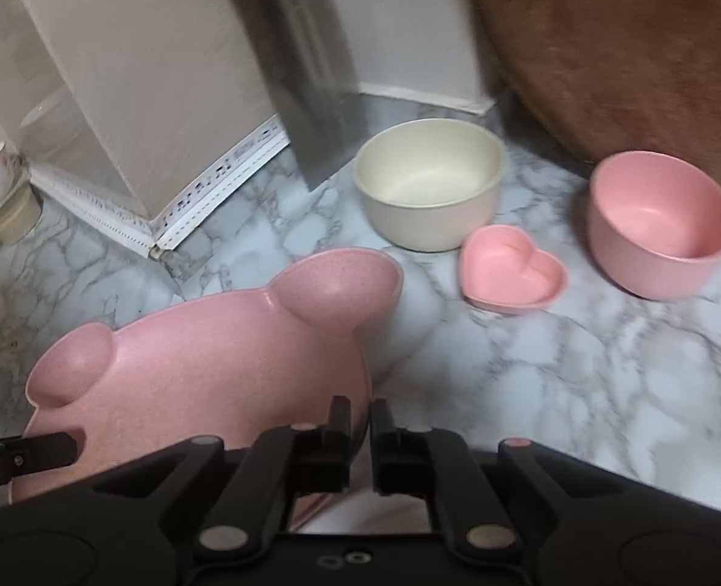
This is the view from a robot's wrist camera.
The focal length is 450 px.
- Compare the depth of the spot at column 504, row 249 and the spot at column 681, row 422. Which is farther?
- the spot at column 504, row 249
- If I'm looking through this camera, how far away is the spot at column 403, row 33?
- 34.7 centimetres
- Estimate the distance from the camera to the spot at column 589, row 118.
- 29.9 centimetres
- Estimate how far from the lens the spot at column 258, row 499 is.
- 6.7 centimetres
